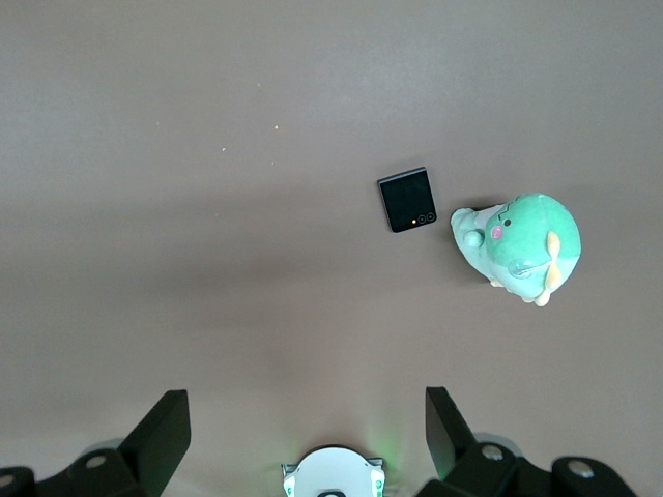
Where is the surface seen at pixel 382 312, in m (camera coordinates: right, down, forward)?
(0.078, 0.099, 0.643)

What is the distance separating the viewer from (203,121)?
562 millimetres

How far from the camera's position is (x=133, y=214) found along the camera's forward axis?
0.600 m

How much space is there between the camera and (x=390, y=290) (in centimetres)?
63.2

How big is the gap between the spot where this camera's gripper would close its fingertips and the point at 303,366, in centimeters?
52.6

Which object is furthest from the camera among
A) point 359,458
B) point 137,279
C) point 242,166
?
point 359,458

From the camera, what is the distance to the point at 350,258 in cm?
61.7

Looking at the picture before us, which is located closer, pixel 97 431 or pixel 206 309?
pixel 206 309

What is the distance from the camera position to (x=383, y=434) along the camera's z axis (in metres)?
0.711

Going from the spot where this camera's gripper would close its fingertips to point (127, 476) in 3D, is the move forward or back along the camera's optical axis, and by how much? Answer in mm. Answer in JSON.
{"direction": "back", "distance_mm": 66}

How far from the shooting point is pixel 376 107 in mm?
555

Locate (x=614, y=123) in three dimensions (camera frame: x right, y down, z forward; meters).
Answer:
(0.395, -0.178, 0.558)

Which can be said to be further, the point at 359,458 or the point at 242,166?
the point at 359,458

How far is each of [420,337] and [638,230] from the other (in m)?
0.369

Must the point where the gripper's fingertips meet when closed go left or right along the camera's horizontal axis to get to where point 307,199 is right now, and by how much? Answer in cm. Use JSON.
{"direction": "left", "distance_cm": 2.9}

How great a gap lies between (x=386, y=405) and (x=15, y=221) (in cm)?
66.3

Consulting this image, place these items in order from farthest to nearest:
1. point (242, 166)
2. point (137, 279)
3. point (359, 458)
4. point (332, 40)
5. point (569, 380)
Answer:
point (359, 458) → point (569, 380) → point (137, 279) → point (242, 166) → point (332, 40)

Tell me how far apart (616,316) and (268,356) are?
0.572m

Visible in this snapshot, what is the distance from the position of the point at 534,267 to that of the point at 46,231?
685 mm

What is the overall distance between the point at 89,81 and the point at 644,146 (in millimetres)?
786

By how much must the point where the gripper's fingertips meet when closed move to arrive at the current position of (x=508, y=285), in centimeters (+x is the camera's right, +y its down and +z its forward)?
(22.1, -1.7, 32.0)

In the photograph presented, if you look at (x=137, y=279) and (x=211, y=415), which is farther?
(x=211, y=415)

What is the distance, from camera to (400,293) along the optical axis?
634 mm

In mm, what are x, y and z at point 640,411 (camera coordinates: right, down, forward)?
(537, 283, 696)

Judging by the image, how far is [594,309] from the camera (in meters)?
0.640

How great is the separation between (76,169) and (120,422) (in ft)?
1.458

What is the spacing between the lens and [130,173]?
58.3 cm
